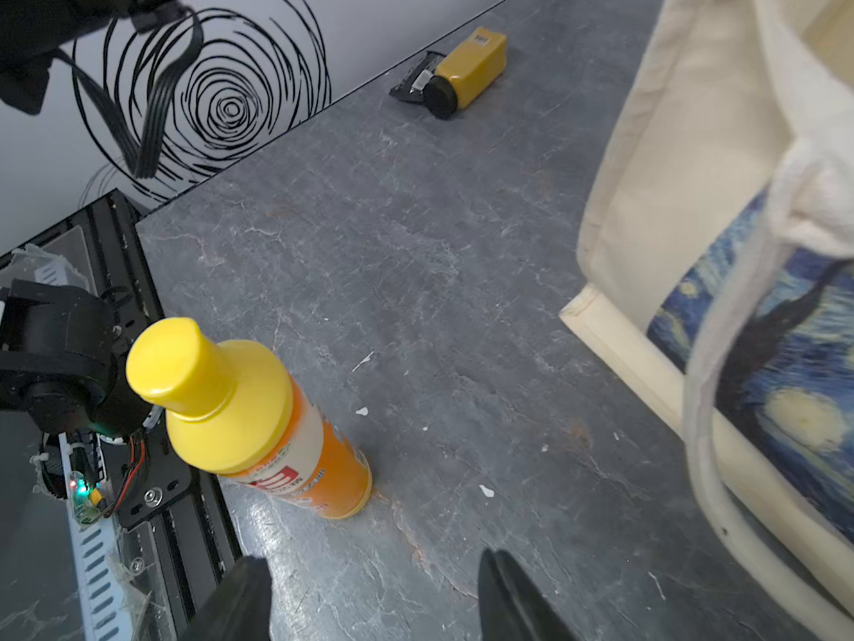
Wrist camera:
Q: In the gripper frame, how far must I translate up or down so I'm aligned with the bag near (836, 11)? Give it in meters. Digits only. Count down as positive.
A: -0.117
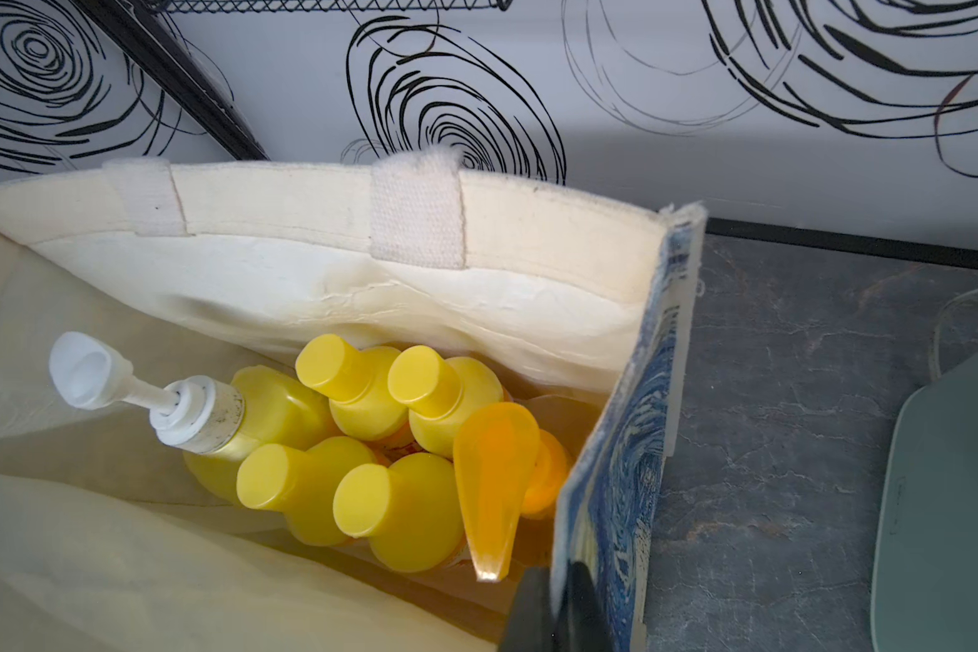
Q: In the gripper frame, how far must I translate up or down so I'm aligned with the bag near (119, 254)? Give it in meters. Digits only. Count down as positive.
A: -0.028
